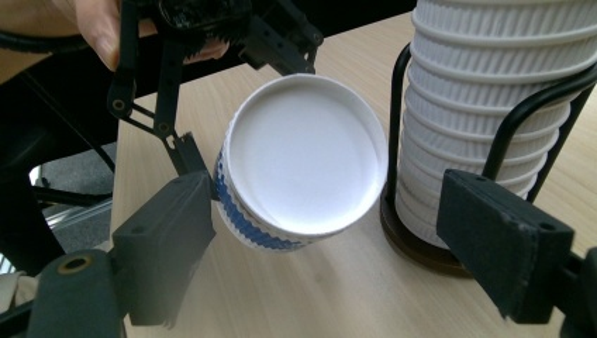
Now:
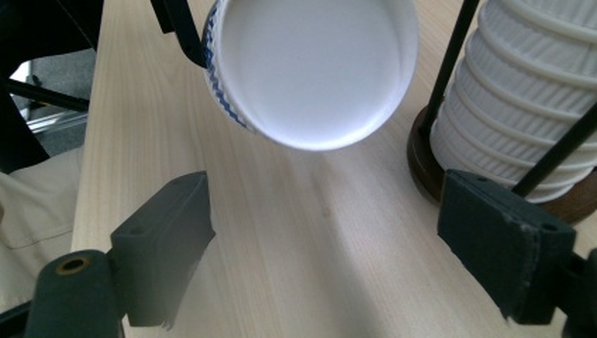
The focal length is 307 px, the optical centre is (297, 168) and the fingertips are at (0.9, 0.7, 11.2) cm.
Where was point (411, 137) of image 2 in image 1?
[381, 206]
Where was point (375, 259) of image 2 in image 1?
[362, 313]
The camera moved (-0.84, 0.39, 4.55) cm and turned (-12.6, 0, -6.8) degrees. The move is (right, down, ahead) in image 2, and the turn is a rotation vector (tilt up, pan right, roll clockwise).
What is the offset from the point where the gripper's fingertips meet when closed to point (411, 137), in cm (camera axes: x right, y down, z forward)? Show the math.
Match in image 1: (381, 206)
Lens distortion: small
Without the rotation = (381, 206) rotated by (12.6, 0, 6.8) degrees = (379, 148)
Disparity in x = 379 - 411 = -32 px
Pixels from centre = 379 - 297 = 82 px
Depth = (focal length * move right - pixels from centre * move ahead) / disparity = (307 * (-0.84) - 82 * 4.55) / (-32) = (-257.88 - 373.1) / (-32) = -630.98 / (-32) = 19.7 cm
Right of the camera = (x - centre x) * depth / focal length = (411 - 297) * 19.7 / 307 = 7.3 cm
Down from the camera = (y - centre y) * depth / focal length = (137 - 168) * 19.7 / 307 = -2.0 cm
From the fingertips = (right, down, depth) - fingertips = (7.3, -2.0, 19.7) - (0.9, 0.7, 11.2) = (6.4, -2.7, 8.5) cm
Between the fingers? no
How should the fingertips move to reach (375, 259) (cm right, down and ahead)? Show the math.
Match in image 1: (362, 313)
Lens distortion: small
Without the rotation = (362, 313) rotated by (12.6, 0, 6.8) degrees = (345, 243)
Disparity in x = 345 - 375 = -30 px
Pixels from centre = 345 - 297 = 48 px
Depth = (focal length * move right - pixels from centre * move ahead) / disparity = (307 * (-0.84) - 48 * 4.55) / (-30) = (-257.88 - 218.4) / (-30) = -476.28 / (-30) = 15.9 cm
Right of the camera = (x - centre x) * depth / focal length = (375 - 297) * 15.9 / 307 = 4.0 cm
Down from the camera = (y - centre y) * depth / focal length = (259 - 168) * 15.9 / 307 = 4.7 cm
From the fingertips = (right, down, depth) - fingertips = (4.0, 4.7, 15.9) - (0.9, 0.7, 11.2) = (3.1, 4.0, 4.7) cm
Between the fingers? no
